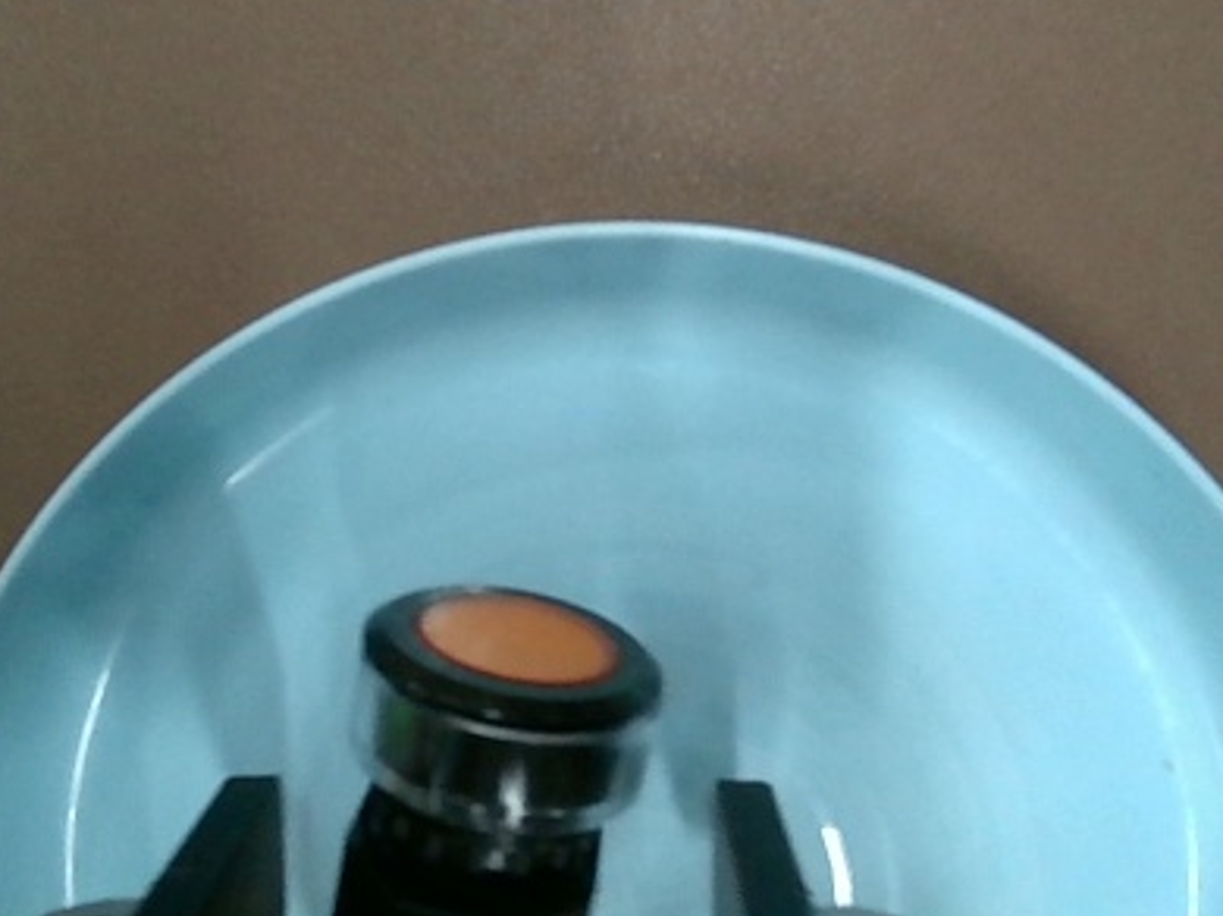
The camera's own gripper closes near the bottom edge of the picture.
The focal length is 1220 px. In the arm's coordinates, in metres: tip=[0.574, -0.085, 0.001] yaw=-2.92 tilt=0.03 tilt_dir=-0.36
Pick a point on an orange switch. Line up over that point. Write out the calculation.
Orange switch: at (490, 832)
Where the gripper would land: (495, 880)
Error right in the image: about 0.002 m
Error up in the image: about 0.019 m
Image right, in the arm's axes = (cos(yaw), sin(yaw)) = (cos(-2.92), sin(-2.92)) = (-0.976, -0.220)
Image up, in the arm's axes = (-sin(yaw), cos(yaw)) = (0.220, -0.976)
Move = error right * image right + error up * image up = 0.002 * (-0.976, -0.220) + 0.019 * (0.220, -0.976) = (0.002, -0.019) m
Target = tip + move = (0.574, -0.085) + (0.002, -0.019) = (0.576, -0.104) m
Length of the move = sqrt(0.002^2 + (-0.019)^2) = 0.019 m
Lined up before the move (within 0.02 m)? 0.019 < 0.02, so yes
